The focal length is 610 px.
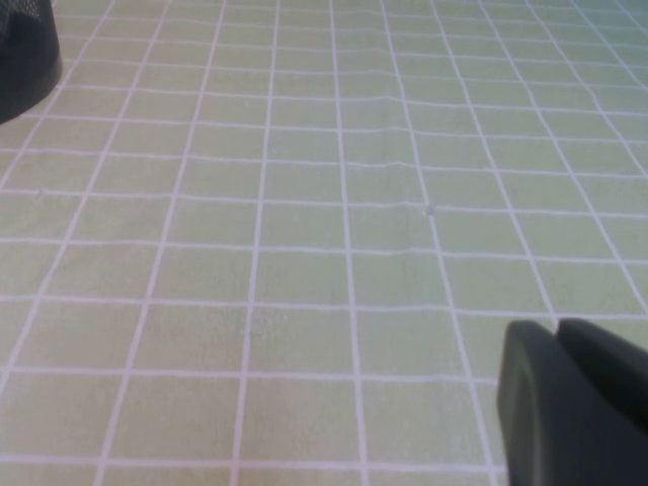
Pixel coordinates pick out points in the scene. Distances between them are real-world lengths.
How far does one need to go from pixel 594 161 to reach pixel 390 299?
0.192m

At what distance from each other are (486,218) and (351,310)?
0.109 meters

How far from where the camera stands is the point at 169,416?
0.248m

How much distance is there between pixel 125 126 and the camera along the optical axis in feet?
1.268

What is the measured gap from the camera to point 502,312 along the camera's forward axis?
0.301m

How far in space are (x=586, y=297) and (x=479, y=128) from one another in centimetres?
15.4

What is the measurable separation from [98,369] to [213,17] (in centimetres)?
34.6

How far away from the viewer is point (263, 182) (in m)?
0.356

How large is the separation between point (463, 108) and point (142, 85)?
0.223 metres

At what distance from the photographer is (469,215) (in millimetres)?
352

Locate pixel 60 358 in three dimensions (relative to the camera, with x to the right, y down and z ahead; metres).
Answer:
(-0.111, 0.044, 0.263)

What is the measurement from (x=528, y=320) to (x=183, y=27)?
13.90 inches

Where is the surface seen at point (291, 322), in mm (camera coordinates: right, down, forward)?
(-15, 31, 287)

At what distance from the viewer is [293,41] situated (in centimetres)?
48.8

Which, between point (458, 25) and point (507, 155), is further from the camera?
point (458, 25)

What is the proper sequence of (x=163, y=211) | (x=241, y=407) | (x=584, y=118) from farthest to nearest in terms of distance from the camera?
1. (x=584, y=118)
2. (x=163, y=211)
3. (x=241, y=407)

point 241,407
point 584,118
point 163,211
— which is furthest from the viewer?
point 584,118

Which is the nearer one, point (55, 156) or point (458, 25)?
point (55, 156)

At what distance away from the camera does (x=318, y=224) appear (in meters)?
0.336

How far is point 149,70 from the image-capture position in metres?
0.438

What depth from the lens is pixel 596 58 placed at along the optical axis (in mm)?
511

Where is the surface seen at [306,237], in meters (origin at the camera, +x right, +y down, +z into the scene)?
(-0.009, -0.010, 0.328)

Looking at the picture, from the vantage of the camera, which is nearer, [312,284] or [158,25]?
[312,284]
